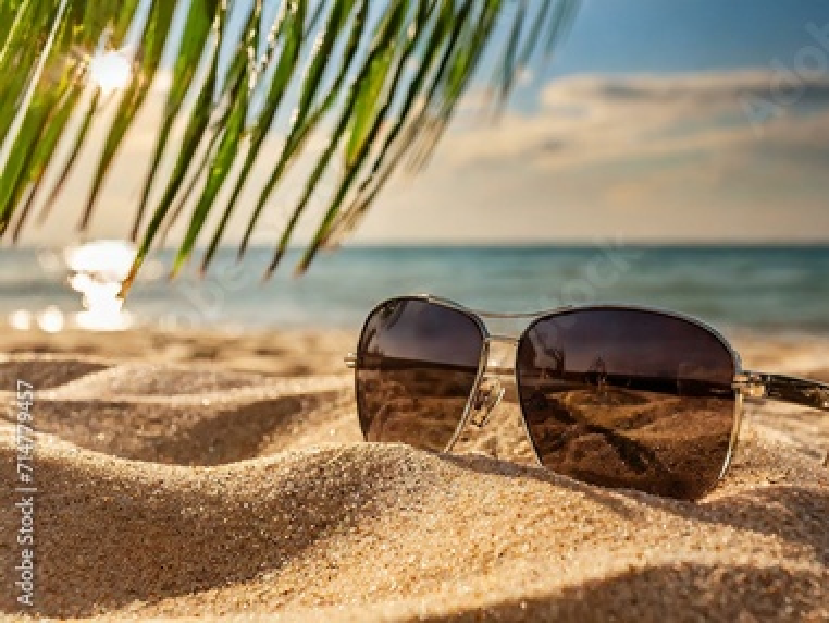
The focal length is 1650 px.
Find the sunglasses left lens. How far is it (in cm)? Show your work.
Position in the image: (416, 371)
Edges: (399, 441), (431, 303)
Apparent size = √((431 − 399)² + (441 − 303)²) = 142 px
Physical size ≈ 4.7 cm
Depth = focal length × physical size ÷ apparent size = 1650 × 4.7 ÷ 142 = 54.6 cm
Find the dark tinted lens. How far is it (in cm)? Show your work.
Position in the image: (627, 399)
Edges: (518, 358), (729, 436)
Apparent size = √((729 − 518)² + (436 − 358)²) = 225 px
Physical size ≈ 6.8 cm
Depth = focal length × physical size ÷ apparent size = 1650 × 6.8 ÷ 225 = 49.9 cm
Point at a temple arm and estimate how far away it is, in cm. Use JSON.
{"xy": [799, 397], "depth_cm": 49.7}
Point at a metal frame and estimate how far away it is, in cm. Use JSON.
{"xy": [740, 377], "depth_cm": 48.7}
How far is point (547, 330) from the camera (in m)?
0.519
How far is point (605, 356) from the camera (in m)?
0.504
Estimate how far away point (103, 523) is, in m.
0.463
